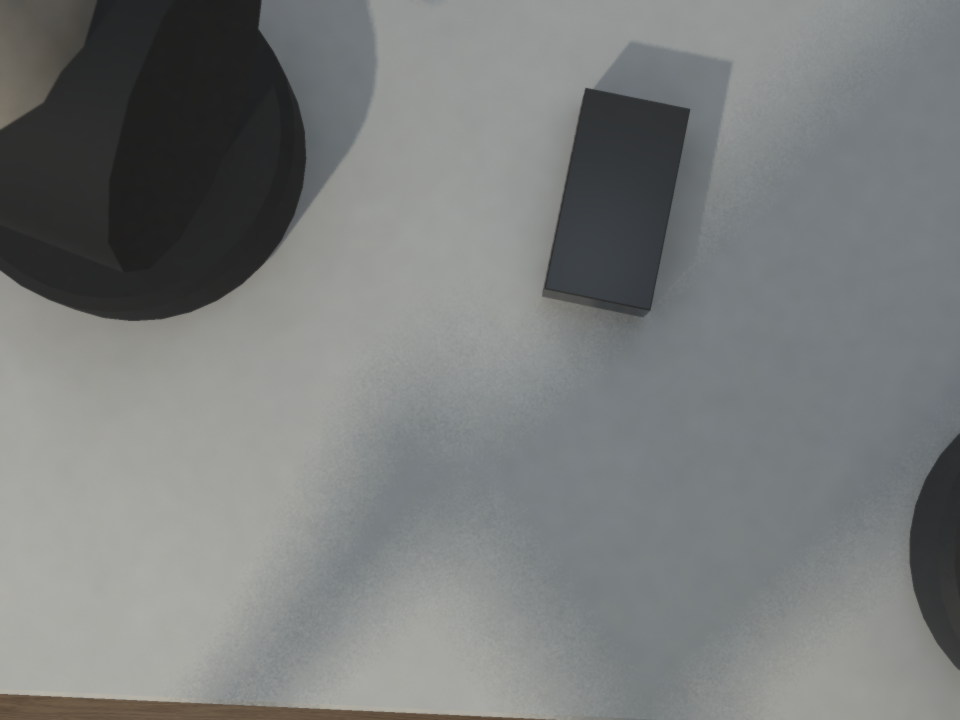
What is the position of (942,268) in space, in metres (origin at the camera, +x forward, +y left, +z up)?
(0.446, -0.163, 0.032)

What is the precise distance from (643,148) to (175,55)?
18.1 cm

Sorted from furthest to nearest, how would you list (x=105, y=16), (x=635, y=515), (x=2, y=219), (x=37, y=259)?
1. (x=635, y=515)
2. (x=37, y=259)
3. (x=2, y=219)
4. (x=105, y=16)

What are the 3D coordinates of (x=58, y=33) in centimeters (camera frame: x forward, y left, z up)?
(27.1, 9.1, 7.0)

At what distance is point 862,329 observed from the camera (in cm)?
44.4

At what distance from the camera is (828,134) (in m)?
0.450

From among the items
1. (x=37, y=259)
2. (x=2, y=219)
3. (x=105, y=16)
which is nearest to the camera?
(x=105, y=16)

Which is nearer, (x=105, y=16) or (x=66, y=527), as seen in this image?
(x=105, y=16)

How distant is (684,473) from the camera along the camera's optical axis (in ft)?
1.444

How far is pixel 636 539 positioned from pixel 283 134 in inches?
7.19

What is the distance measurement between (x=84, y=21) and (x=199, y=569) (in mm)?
216

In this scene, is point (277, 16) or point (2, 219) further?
point (277, 16)

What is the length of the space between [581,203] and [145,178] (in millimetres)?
164

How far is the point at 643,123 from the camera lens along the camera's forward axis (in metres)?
0.430

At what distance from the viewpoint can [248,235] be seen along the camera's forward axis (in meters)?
0.413

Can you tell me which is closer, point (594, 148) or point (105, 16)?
point (105, 16)

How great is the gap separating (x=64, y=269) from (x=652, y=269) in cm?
19.4

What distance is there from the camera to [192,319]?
0.445 m

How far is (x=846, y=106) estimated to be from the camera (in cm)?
45.0

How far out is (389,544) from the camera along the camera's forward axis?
43.8 centimetres

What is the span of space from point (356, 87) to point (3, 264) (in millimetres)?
136

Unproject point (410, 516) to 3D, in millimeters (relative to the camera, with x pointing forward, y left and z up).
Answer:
(439, 24, -54)

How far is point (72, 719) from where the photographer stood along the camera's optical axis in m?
1.247
